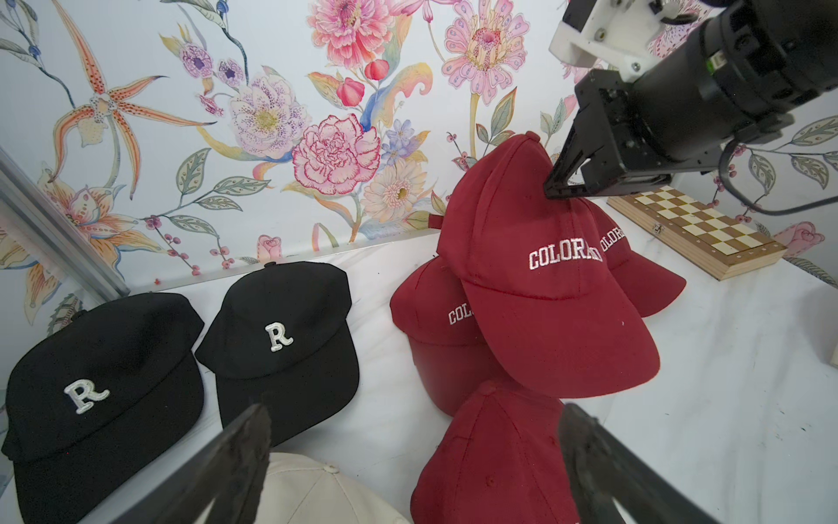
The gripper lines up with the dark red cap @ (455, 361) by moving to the right.
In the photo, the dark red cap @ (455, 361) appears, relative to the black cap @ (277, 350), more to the right.
